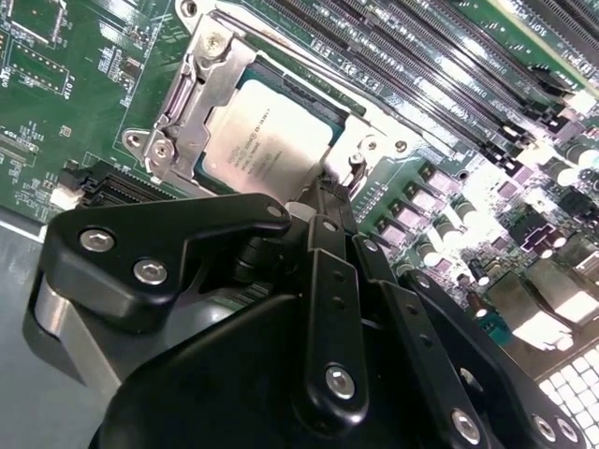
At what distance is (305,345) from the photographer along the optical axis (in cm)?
7.0

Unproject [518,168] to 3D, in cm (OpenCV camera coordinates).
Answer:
(8.3, -2.0, 13.8)

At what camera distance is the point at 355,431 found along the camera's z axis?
0.06m

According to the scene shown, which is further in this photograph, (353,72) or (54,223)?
(353,72)

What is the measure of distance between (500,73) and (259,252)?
0.364ft

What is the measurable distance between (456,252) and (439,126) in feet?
0.21

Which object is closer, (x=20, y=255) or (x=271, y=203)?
(x=271, y=203)

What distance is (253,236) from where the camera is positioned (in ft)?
0.35

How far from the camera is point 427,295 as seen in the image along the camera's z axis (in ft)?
0.38

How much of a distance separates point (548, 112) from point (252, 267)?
0.384 feet

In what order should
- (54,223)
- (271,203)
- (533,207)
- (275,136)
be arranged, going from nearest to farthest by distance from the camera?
1. (54,223)
2. (271,203)
3. (275,136)
4. (533,207)

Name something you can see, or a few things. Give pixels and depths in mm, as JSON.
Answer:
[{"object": "green motherboard", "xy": [56, 84], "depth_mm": 140}, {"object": "cpu cover", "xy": [201, 90], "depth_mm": 135}]

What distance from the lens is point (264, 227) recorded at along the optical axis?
0.354 feet

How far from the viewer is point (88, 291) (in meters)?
0.07

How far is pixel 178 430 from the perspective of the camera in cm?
5.3

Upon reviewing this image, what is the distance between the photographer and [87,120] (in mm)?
147

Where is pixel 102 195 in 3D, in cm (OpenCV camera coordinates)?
(-8.3, -1.1, 15.6)

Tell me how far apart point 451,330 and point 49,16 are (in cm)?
16.8
